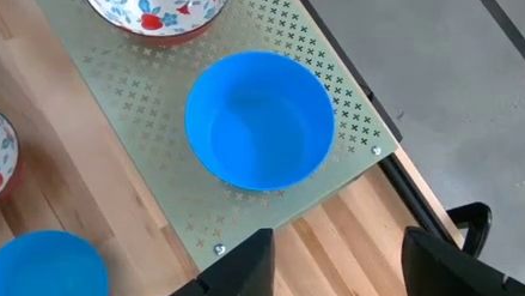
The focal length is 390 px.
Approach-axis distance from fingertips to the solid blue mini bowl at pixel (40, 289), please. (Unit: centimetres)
Along the tool axis, the solid blue mini bowl at pixel (40, 289) sits beyond the tool tip by 24.0 cm.

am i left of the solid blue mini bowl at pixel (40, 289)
No.

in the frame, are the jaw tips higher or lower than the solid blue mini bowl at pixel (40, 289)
In the frame, the jaw tips appear higher than the solid blue mini bowl at pixel (40, 289).

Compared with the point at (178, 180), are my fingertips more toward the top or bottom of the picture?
The fingertips are nearer the bottom of the picture than the point at (178, 180).

